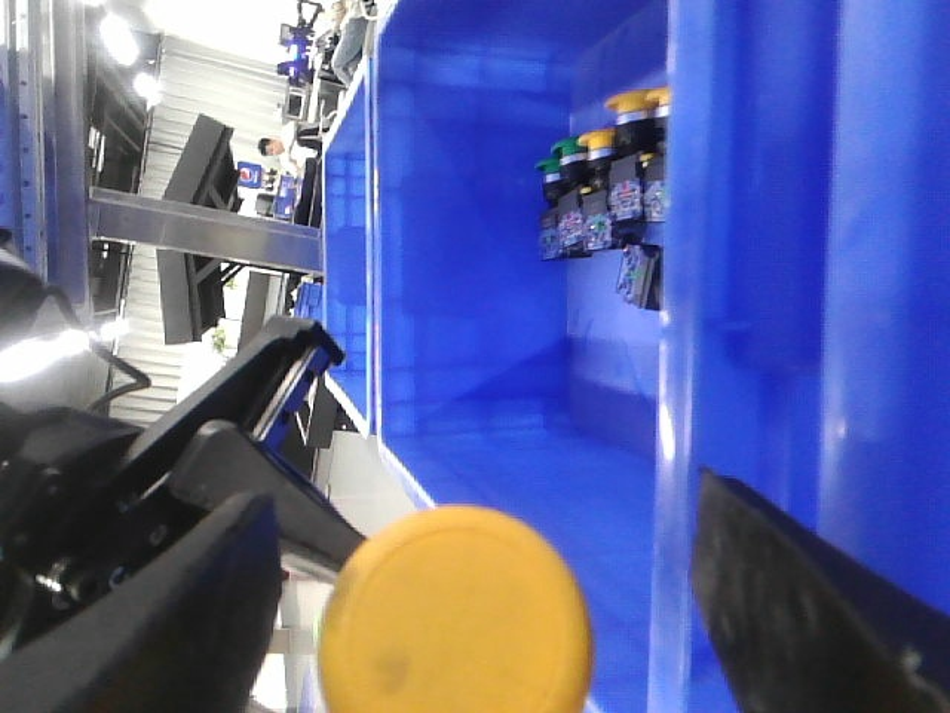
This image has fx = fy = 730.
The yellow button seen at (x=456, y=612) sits 2 centimetres from the gripper's fingertips.
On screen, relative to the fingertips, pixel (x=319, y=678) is lower.
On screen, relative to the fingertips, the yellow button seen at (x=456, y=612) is lower.
